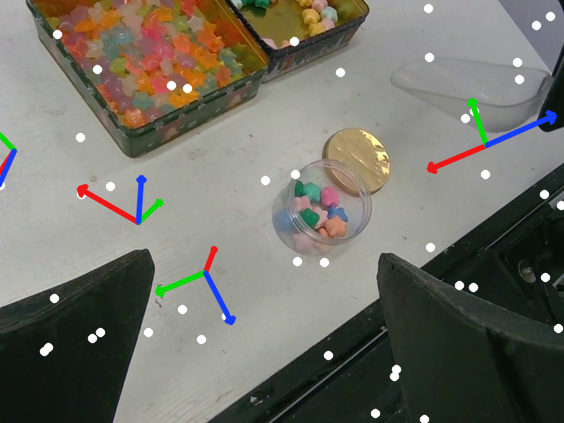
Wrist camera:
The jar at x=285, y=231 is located 9.2 inches from the end effector's fingertips.
